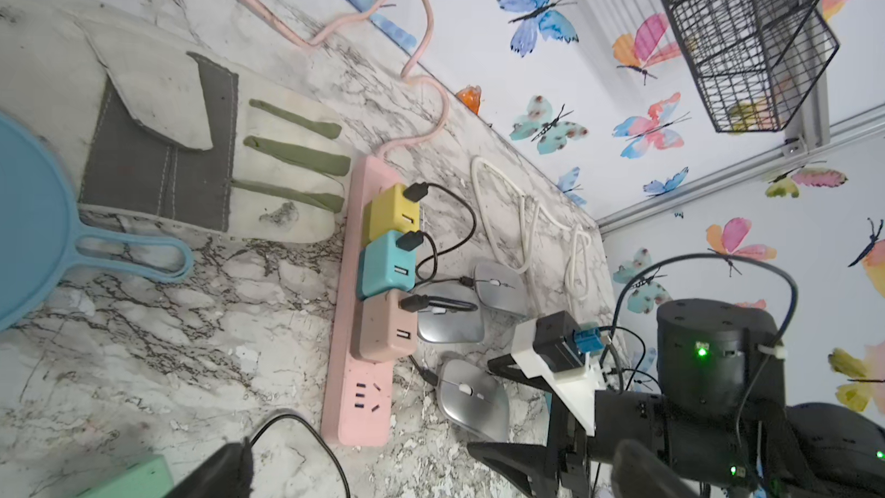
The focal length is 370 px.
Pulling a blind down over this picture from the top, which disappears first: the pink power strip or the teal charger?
the teal charger
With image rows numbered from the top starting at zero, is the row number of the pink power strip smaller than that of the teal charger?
no
